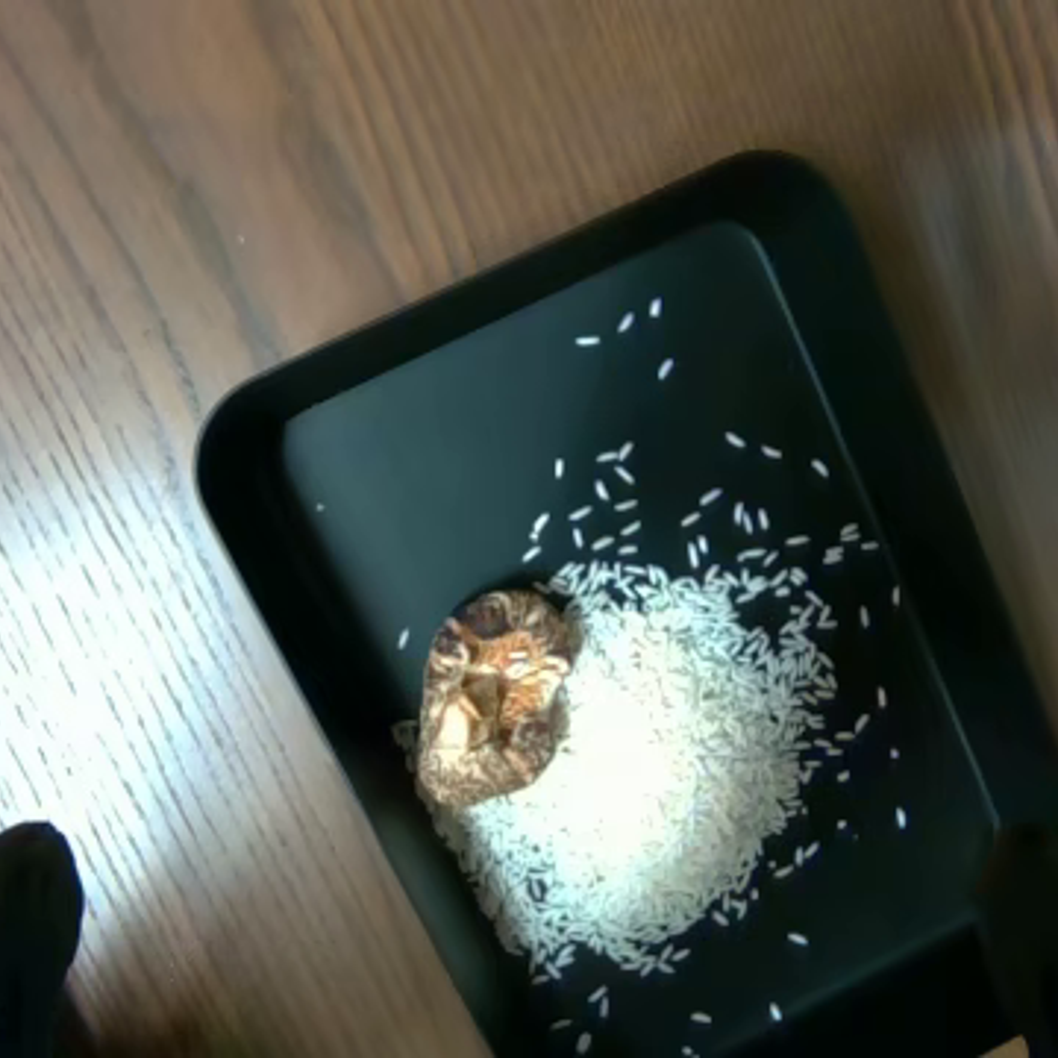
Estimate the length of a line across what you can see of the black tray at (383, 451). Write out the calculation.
Real size: about 19.4 cm
Edge pixels: (377, 825), (977, 548)
Size in the image = sqrt((977 - 377)^2 + (825 - 548)^2) = 661 px
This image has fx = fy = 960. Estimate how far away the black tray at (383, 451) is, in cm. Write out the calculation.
Depth = focal length * real size / size in the image = 960 * 19.4 / 661 = 28.2 cm
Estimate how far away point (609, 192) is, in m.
0.29
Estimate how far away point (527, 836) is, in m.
0.30
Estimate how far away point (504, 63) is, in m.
0.28
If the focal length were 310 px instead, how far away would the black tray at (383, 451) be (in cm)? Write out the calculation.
Depth = focal length * real size / size in the image = 310 * 19.4 / 661 = 9.1 cm
